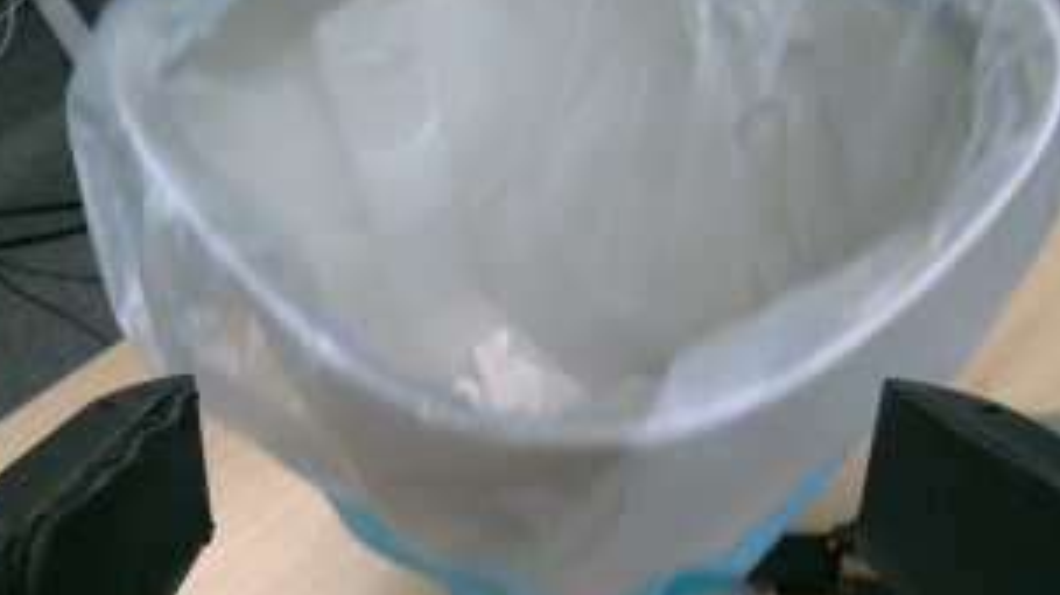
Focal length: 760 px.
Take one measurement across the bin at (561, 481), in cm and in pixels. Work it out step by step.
True span ≈ 19.5 cm
Edge pixels: (120, 318), (991, 318)
Span in the image = 991 - 120 = 871 px
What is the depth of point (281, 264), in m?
0.158
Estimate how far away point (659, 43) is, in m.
0.247
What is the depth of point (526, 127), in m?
0.303
